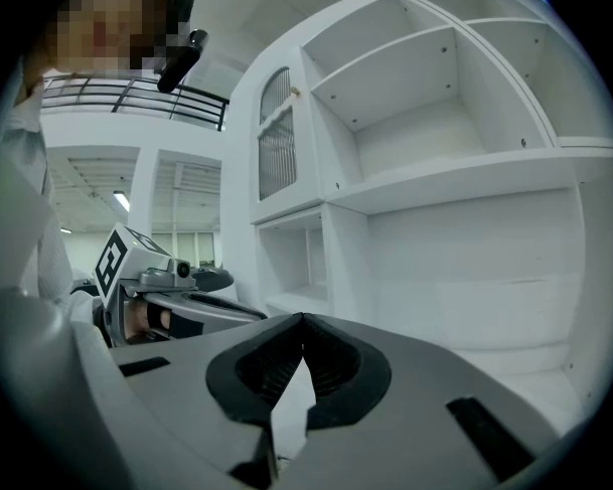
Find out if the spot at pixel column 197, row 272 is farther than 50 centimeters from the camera yes
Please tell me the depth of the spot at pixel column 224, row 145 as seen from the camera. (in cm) Depth: 162.5 centimeters.
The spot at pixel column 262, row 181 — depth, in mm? Approximately 445 millimeters.
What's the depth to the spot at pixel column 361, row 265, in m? Close to 0.408 meters.
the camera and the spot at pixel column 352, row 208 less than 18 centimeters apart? no
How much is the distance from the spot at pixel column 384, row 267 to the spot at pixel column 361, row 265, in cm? Looks like 10.3 centimeters.
